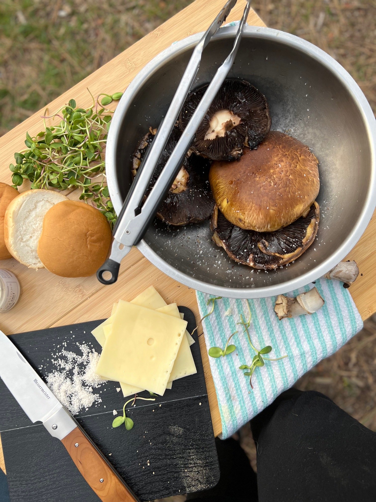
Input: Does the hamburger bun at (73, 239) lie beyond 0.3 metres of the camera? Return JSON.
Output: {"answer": true}
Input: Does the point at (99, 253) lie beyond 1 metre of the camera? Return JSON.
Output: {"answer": false}
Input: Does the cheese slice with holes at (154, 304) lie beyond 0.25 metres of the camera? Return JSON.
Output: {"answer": true}
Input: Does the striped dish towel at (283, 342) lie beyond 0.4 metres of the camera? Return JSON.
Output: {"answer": true}
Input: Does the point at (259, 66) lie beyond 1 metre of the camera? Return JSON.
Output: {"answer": false}
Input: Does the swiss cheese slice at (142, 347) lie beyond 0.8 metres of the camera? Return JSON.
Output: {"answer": false}
